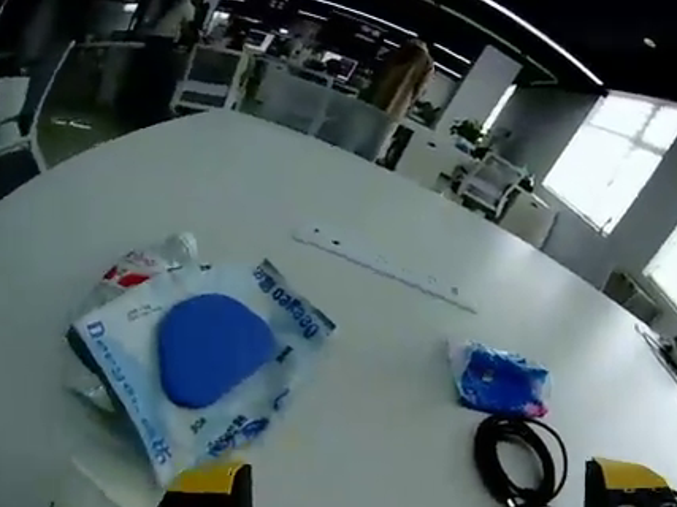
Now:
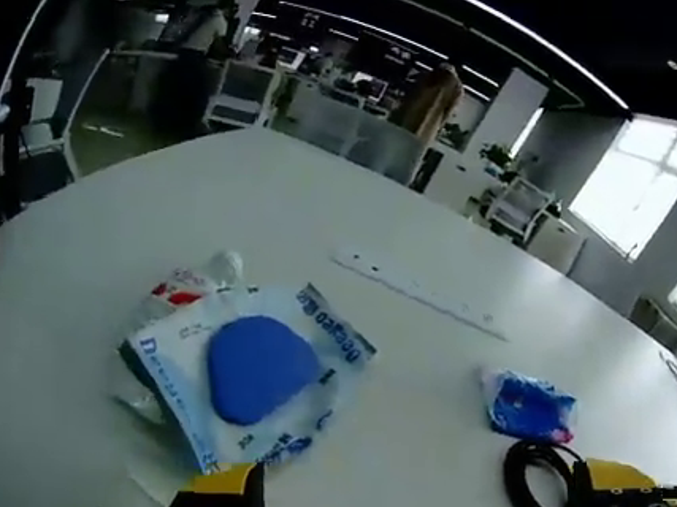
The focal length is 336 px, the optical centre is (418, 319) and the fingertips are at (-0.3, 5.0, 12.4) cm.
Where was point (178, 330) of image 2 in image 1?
[126, 312]
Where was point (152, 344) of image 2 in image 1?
[100, 328]
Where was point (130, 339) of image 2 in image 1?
[76, 324]
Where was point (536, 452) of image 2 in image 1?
[509, 427]
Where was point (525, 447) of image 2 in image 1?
[496, 422]
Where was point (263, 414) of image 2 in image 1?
[217, 396]
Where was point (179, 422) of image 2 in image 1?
[126, 407]
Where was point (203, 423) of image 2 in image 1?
[152, 407]
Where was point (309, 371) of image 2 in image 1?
[266, 349]
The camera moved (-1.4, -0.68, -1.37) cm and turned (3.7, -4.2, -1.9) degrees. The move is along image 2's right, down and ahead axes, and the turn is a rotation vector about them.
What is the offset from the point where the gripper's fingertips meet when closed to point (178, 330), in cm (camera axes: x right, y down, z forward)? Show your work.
Same point in image 1: (126, 312)
Lens distortion: too large to triangulate
Depth by eye ~ 17.3 cm
Right of the camera ~ -15.2 cm
Down from the camera ~ 0.7 cm
From the fingertips = (right, down, depth) - fingertips = (-15.2, 0.7, 17.3) - (-0.3, 5.0, 12.4) = (-14.9, -4.3, 4.9) cm
Between the fingers? no
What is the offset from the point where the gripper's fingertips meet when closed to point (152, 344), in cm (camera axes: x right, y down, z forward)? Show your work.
Same point in image 1: (100, 328)
Lens distortion: too large to triangulate
Depth by eye ~ 14.9 cm
Right of the camera ~ -15.4 cm
Down from the camera ~ 1.4 cm
From the fingertips = (right, down, depth) - fingertips = (-15.4, 1.4, 14.9) - (-0.3, 5.0, 12.4) = (-15.1, -3.6, 2.5) cm
Between the fingers? no
